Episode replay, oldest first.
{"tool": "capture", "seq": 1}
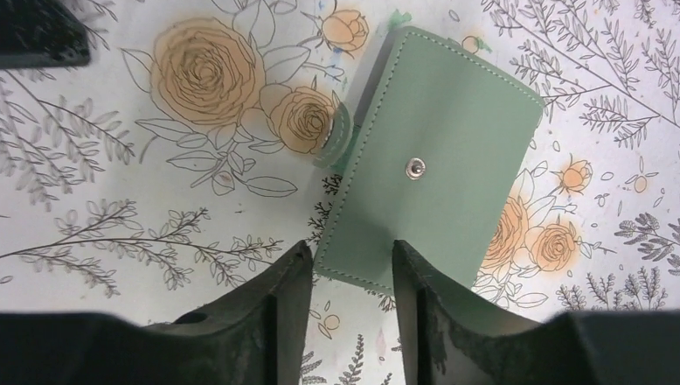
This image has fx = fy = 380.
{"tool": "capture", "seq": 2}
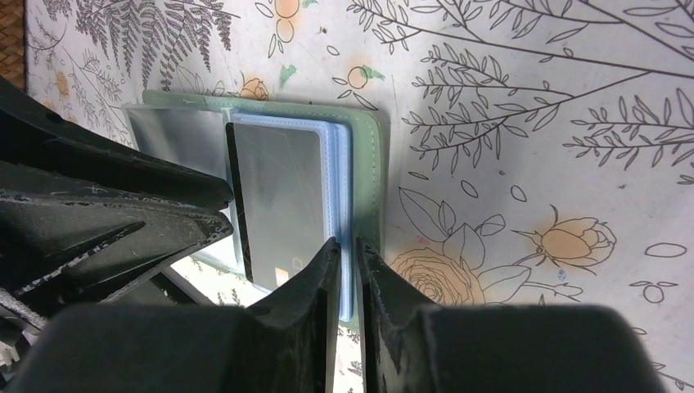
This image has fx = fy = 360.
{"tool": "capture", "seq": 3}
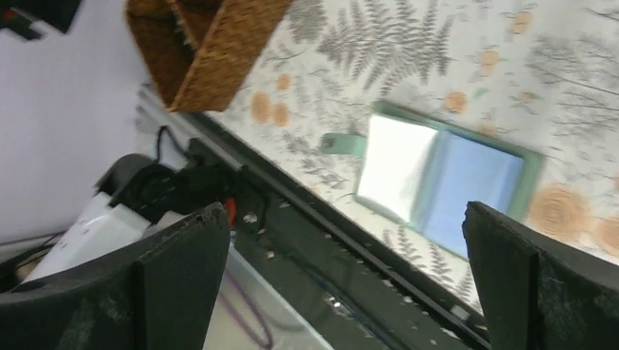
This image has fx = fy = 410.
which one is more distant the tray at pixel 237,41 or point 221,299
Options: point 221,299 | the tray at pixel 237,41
point 221,299

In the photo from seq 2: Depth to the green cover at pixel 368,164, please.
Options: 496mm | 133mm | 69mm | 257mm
133mm

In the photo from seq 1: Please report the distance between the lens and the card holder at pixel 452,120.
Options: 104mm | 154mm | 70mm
154mm

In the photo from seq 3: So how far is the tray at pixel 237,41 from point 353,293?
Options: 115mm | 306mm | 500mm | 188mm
306mm

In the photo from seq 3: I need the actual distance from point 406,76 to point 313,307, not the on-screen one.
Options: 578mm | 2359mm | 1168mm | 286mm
286mm

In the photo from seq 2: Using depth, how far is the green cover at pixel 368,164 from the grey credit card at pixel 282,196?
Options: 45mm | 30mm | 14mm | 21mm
45mm

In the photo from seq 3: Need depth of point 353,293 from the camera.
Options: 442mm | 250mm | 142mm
442mm

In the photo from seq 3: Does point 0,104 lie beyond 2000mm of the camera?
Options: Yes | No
No

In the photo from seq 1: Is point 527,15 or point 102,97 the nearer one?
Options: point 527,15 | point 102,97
point 102,97

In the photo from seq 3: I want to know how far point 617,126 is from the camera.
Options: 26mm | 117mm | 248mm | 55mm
248mm

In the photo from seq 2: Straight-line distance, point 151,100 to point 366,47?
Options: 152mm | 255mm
152mm

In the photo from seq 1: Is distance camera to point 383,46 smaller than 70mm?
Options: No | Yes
No

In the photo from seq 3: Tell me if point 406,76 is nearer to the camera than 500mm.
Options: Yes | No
Yes

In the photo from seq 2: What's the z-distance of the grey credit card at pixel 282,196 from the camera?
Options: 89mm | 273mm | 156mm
156mm

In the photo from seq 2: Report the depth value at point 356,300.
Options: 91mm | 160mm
160mm

